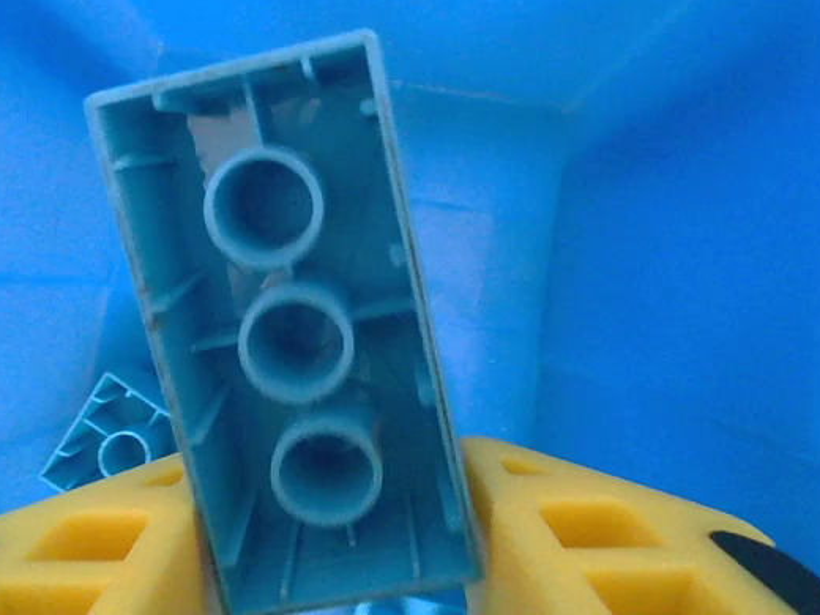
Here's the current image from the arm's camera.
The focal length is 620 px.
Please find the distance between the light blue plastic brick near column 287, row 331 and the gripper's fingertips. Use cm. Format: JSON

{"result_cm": 2.8}

